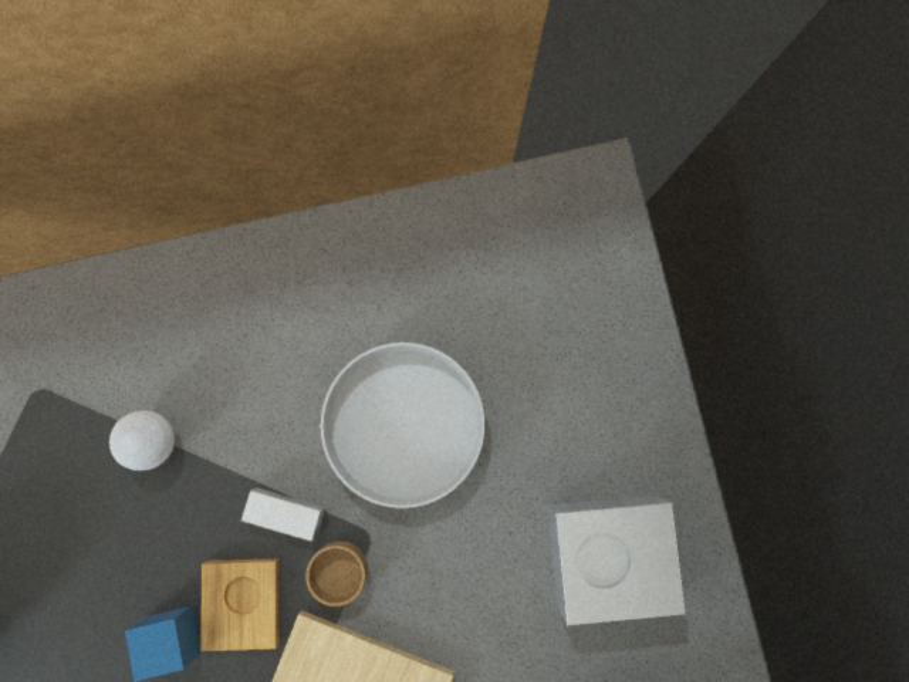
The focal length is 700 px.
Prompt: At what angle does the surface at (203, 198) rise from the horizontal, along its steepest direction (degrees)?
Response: 90

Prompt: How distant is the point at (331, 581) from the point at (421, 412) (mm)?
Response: 139

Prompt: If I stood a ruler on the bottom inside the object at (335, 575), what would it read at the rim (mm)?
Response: 18

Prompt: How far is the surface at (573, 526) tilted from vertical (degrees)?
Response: 90

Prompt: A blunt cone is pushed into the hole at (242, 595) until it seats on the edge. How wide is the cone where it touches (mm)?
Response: 27

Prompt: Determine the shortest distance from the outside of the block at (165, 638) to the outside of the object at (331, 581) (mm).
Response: 90

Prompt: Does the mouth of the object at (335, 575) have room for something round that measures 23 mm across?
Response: Yes.

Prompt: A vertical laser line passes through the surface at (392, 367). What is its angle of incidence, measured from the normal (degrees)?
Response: 0

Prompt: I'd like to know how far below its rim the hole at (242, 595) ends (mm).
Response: 5

